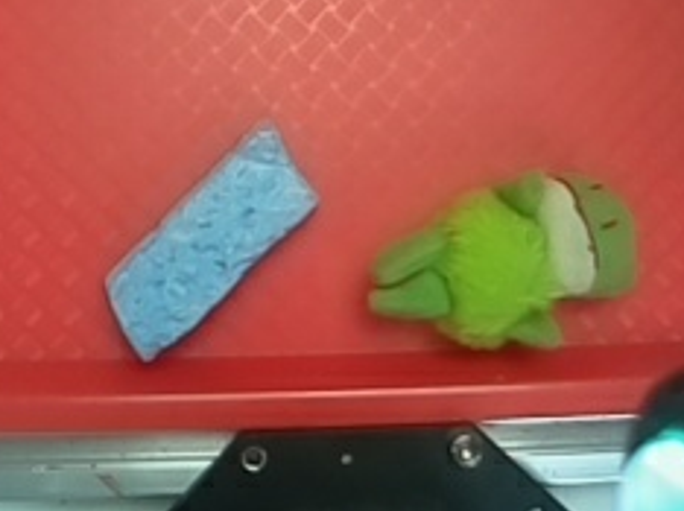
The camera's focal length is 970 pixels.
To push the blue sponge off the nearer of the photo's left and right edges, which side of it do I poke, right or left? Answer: right
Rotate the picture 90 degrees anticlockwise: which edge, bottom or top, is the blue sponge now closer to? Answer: bottom
